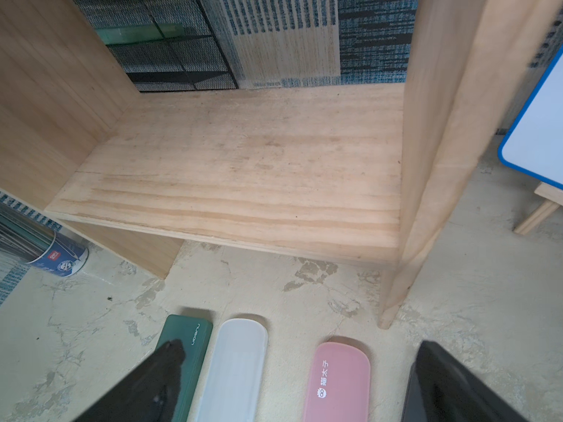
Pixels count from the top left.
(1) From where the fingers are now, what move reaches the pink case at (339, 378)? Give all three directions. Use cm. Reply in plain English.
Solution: 5.0 cm right, 23.1 cm down and 13.8 cm forward to reach the pink case.
